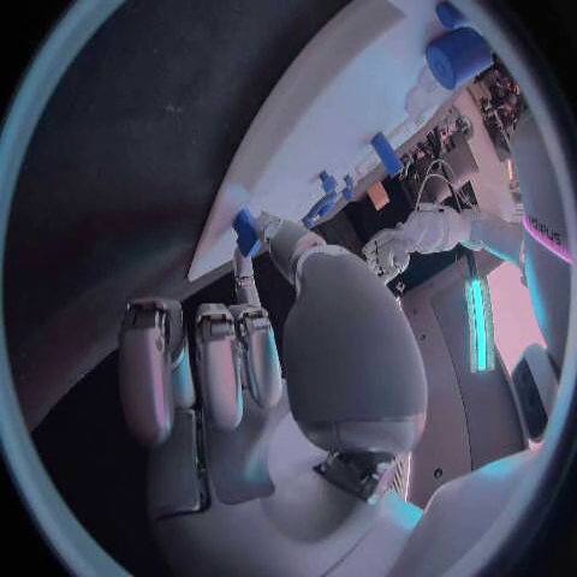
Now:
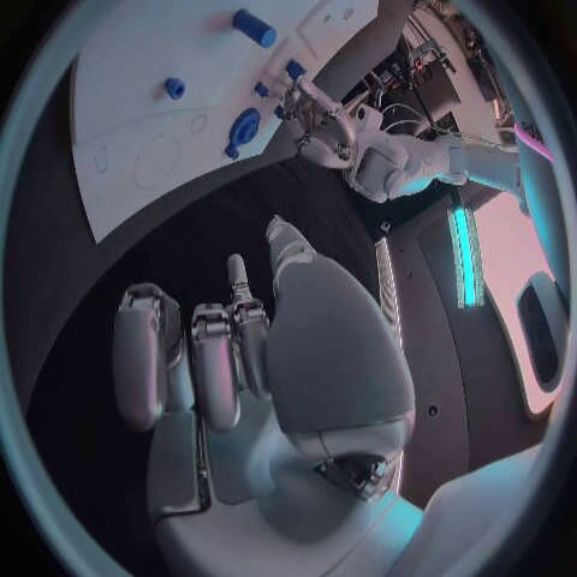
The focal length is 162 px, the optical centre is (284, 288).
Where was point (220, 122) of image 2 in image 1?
[313, 199]
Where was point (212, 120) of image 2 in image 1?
[310, 198]
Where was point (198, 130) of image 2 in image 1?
[300, 204]
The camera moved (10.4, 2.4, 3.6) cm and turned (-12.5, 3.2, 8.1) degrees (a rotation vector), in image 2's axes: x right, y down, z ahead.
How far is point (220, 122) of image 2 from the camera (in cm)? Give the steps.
Match in image 1: (313, 199)
Lens distortion: too large to triangulate
Depth: about 17.3 cm
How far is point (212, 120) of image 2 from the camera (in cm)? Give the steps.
Match in image 1: (310, 198)
Lens distortion: too large to triangulate
Depth: about 15.8 cm
